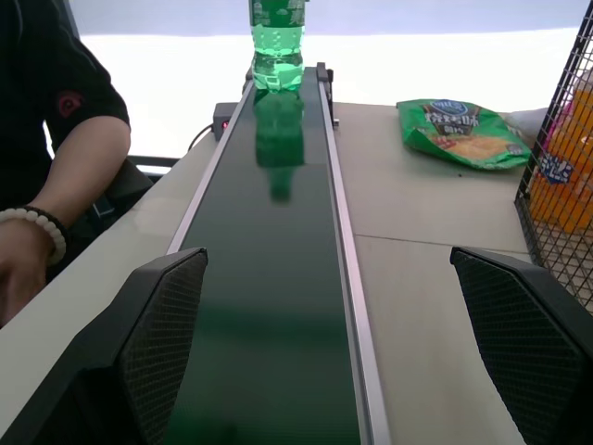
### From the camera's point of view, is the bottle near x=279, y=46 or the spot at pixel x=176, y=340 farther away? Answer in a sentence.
The bottle near x=279, y=46 is further.

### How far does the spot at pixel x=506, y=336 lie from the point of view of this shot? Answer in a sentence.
The camera is 7.8 cm from the spot at pixel x=506, y=336.

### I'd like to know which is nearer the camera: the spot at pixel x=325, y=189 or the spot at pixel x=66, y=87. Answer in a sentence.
The spot at pixel x=325, y=189 is closer to the camera.

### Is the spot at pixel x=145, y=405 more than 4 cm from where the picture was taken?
Yep.

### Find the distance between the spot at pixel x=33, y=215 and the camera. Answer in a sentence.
I'd say 39.1 cm.

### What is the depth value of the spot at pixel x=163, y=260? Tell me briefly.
Maybe 8.8 cm.

